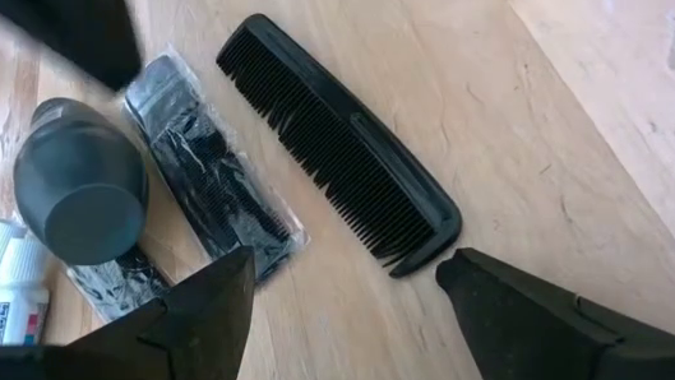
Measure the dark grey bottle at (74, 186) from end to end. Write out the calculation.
True span ≈ 4.6 cm
Edge pixels: (31, 230), (125, 136)
Span in pixels = √((125 − 31)² + (230 − 136)²) = 133 px
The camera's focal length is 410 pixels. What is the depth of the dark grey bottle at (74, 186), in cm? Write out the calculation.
Distance = focal length × true span ÷ span in pixels = 410 × 4.6 ÷ 133 = 14.2 cm
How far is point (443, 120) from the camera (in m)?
0.12
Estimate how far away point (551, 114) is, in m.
0.11
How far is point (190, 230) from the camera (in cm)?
15.6
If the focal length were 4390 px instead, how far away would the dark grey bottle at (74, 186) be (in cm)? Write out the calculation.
Distance = focal length × true span ÷ span in pixels = 4390 × 4.6 ÷ 133 = 151.8 cm
